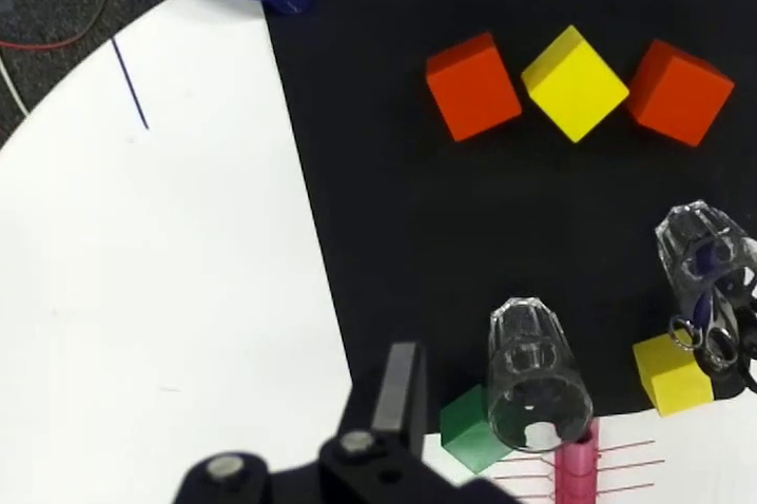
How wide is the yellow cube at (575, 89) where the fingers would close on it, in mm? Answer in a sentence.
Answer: To grasp the yellow cube at (575, 89), the gripper must open about 61 mm.
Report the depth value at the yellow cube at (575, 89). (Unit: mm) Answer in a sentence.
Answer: The yellow cube at (575, 89) is at a depth of 478 mm.
